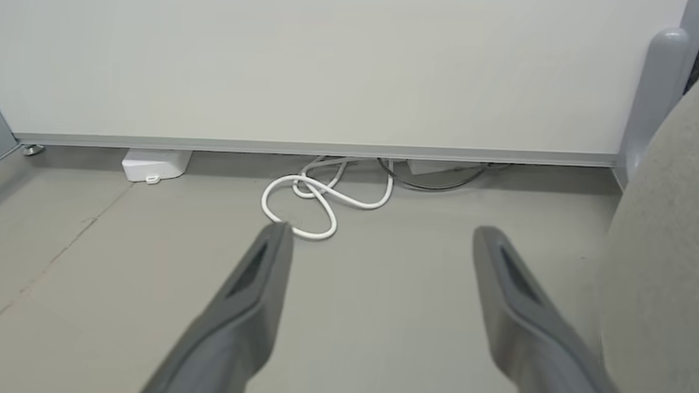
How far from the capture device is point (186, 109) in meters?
0.688

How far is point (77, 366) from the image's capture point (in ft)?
1.655

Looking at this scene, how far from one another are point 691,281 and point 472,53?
40.1 cm

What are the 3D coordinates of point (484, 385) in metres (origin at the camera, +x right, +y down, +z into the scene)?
(0.132, 0.188, 0.435)

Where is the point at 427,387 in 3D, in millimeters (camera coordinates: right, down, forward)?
(76, 191, 442)

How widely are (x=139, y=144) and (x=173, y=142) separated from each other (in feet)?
0.199

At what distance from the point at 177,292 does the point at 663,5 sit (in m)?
0.648

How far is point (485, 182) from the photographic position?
2.273 feet

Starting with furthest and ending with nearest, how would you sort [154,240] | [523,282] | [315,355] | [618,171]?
[154,240], [618,171], [315,355], [523,282]

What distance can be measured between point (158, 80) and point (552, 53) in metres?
0.523

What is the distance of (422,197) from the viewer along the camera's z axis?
0.678 meters

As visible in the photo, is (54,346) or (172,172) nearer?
(54,346)

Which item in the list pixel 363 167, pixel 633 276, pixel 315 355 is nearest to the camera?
pixel 633 276

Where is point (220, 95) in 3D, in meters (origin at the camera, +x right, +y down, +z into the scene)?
(-0.180, -0.139, 0.660)

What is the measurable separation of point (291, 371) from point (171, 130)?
42.7 centimetres

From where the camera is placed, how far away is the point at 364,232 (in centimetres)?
63.2

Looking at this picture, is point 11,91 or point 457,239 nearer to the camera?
point 457,239

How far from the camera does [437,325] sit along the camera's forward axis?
0.499 m

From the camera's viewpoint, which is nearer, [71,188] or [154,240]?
[154,240]

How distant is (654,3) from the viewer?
46.6 cm

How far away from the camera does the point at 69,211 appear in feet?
2.408

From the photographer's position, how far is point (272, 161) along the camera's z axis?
2.606 feet

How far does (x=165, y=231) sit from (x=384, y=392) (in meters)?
0.403
